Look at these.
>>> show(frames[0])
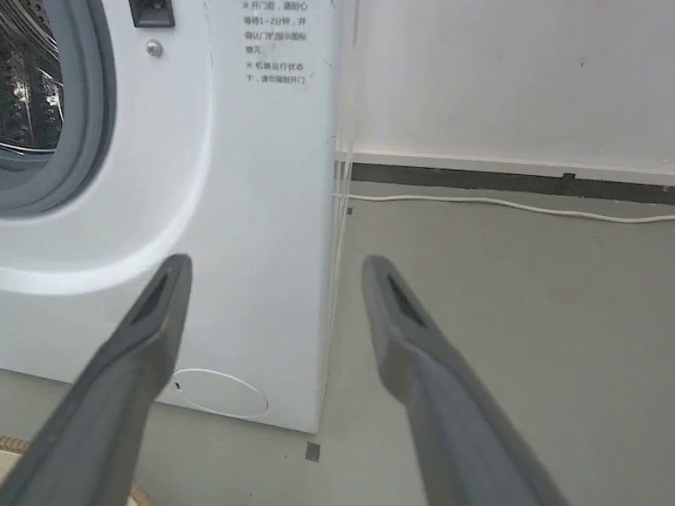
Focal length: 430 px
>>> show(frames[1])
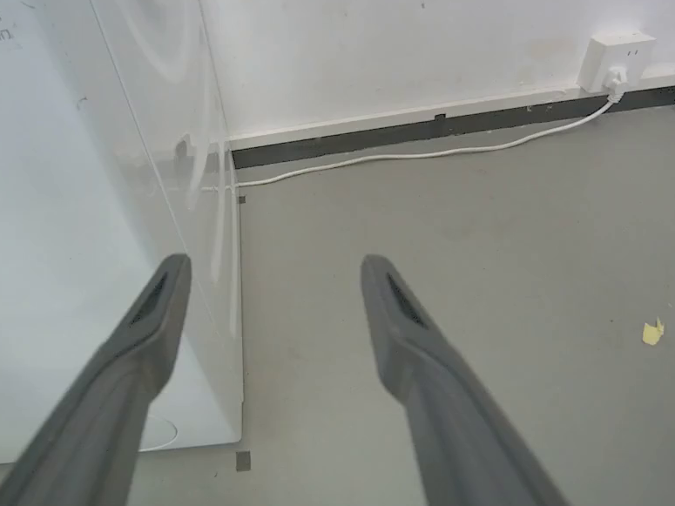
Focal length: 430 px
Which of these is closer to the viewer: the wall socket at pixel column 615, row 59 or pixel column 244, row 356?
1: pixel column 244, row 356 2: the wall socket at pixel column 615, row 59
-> 1
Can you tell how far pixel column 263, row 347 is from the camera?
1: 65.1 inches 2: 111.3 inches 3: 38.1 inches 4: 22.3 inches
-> 4
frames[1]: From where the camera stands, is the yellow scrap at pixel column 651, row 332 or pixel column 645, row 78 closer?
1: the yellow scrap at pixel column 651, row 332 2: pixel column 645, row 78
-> 1
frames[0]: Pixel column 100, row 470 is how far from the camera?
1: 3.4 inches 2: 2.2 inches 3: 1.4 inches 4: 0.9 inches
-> 2
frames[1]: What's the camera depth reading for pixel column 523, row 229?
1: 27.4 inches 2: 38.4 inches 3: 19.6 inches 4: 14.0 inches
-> 1
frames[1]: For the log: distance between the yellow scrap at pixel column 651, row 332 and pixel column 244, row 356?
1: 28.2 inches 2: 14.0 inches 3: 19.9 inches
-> 3
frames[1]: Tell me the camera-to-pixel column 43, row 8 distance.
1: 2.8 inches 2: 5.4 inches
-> 2
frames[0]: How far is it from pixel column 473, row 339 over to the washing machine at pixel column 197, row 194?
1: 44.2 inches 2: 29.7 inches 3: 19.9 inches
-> 3
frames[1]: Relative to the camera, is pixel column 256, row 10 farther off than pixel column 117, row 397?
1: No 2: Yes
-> 2
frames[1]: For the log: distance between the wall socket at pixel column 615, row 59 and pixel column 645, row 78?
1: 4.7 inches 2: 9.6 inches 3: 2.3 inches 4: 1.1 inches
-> 1
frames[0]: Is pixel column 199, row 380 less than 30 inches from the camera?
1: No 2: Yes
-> 2
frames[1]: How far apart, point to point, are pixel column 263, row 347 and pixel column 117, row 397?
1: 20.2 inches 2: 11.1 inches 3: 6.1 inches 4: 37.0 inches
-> 1
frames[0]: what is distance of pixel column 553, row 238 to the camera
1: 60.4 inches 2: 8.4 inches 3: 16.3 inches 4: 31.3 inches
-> 4
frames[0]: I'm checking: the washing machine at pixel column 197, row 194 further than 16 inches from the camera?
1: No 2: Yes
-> 1
